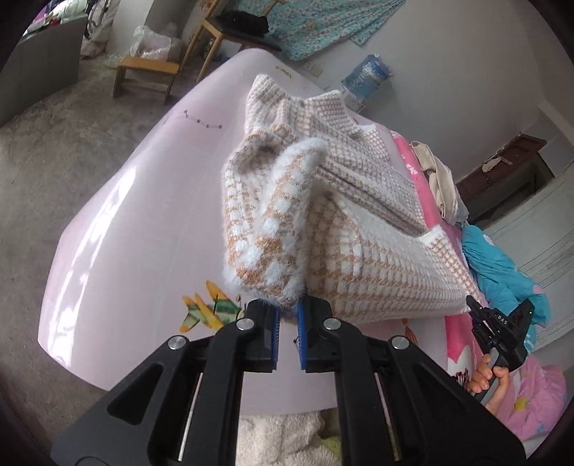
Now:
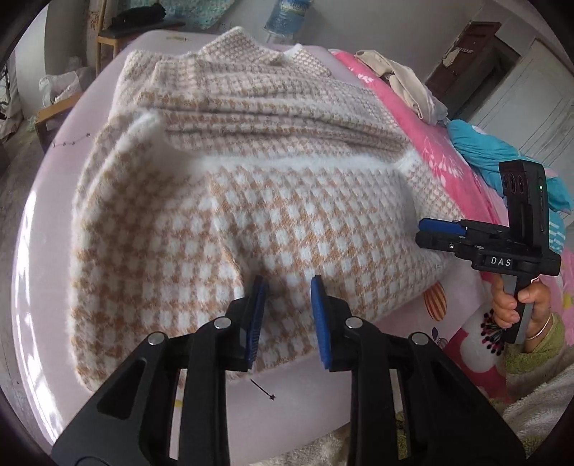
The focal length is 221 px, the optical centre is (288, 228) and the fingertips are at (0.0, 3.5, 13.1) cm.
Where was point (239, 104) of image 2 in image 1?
[335, 169]
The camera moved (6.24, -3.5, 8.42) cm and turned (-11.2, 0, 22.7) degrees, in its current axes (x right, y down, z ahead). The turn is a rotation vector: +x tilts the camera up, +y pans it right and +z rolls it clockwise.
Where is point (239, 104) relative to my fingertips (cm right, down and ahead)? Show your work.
In image 1: (335, 169)
Lens distortion: too large to triangulate
Depth by eye ≈ 17.6 cm
Right of the camera ≈ -4.5 cm
Down from the camera ≈ -11.4 cm
Offset = (right, down, depth) - fingertips = (-4.5, -11.4, 17.6) - (0.0, 3.5, 13.1) = (-4.5, -14.9, 4.5) cm
Would the fingertips close on that exact spot? no
